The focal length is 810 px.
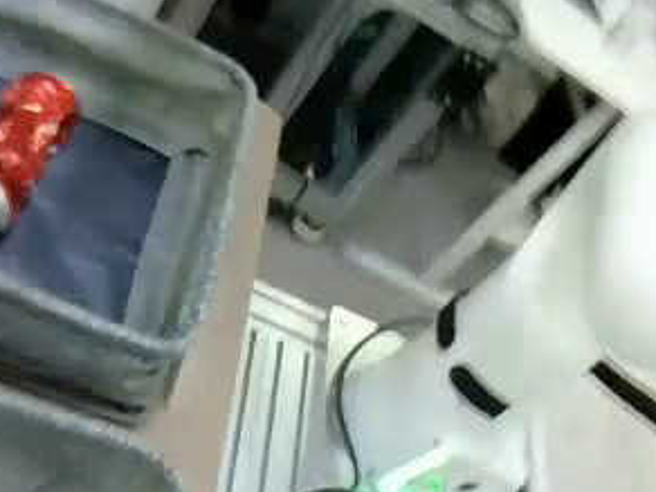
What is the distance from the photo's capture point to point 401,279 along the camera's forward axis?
2.106 m

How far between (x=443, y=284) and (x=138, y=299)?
1723 millimetres

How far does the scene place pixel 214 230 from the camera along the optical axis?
0.495 m

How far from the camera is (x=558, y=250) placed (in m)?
0.596

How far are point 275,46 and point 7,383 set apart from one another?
1525 millimetres

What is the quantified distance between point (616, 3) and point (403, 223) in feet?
3.179

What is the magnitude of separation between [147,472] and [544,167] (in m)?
1.679

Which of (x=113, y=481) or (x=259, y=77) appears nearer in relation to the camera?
(x=113, y=481)

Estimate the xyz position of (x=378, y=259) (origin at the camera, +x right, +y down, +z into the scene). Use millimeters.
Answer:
(131, 33, 2100)

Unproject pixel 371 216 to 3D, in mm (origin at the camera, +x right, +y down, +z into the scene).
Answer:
(118, -80, 2190)

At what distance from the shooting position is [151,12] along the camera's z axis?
173.4cm

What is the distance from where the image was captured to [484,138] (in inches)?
110.62

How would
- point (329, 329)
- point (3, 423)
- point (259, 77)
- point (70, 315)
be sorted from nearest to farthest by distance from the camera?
point (3, 423), point (70, 315), point (329, 329), point (259, 77)

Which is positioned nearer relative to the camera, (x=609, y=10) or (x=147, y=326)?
(x=147, y=326)

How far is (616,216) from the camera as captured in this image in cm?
51.9

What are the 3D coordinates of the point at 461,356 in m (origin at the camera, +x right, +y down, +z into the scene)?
(0.108, 0.087, 0.647)

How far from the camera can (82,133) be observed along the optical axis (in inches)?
23.28

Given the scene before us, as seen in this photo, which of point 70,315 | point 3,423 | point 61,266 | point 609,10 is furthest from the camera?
point 609,10

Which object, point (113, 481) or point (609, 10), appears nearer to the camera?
point (113, 481)

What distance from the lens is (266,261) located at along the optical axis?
1.897 meters

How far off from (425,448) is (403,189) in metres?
1.727

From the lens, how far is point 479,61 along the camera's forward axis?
1749mm

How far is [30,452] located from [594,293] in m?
0.377
